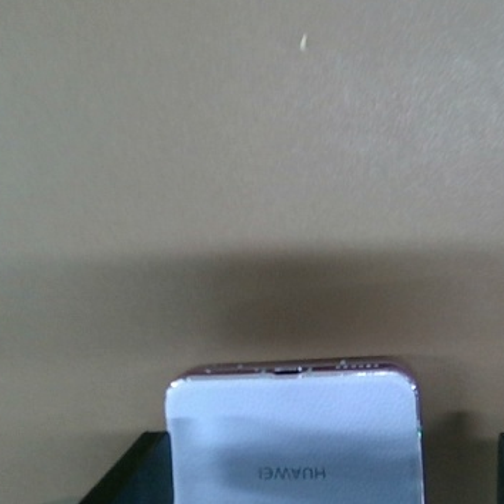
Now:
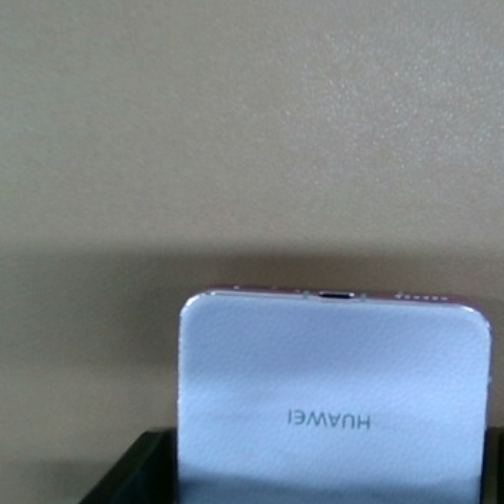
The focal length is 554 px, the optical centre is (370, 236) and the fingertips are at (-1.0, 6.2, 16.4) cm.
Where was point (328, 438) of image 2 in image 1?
[292, 488]
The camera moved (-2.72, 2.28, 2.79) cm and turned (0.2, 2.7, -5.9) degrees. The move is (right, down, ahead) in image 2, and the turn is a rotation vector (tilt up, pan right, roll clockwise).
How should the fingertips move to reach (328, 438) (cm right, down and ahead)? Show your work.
Match in image 1: (292, 488)
Lens distortion: small
With the camera's turn undone = (292, 488) rotated by (-0.2, -2.7, 5.9) degrees = (239, 482)
Shift in x = 239 - 328 = -89 px
Pixels from centre = 239 - 370 = -131 px
Depth = (focal length * move right - pixels from centre * move ahead) / shift = (554 * (-2.72) - (-131) * 2.79) / (-89) = (-1506.88 - (-365.49)) / (-89) = -1141.39 / (-89) = 12.8 cm
Right of the camera = (x - centre x) * depth / focal length = (328 - 370) * 12.8 / 554 = -1.0 cm
Down from the camera = (y - centre y) * depth / focal length = (438 - 236) * 12.8 / 554 = 4.7 cm
Offset = (right, down, depth) - fingertips = (-1.0, 4.7, 12.8) - (-1.0, 6.2, 16.4) = (0.0, -1.5, -3.6) cm
Between the fingers? no
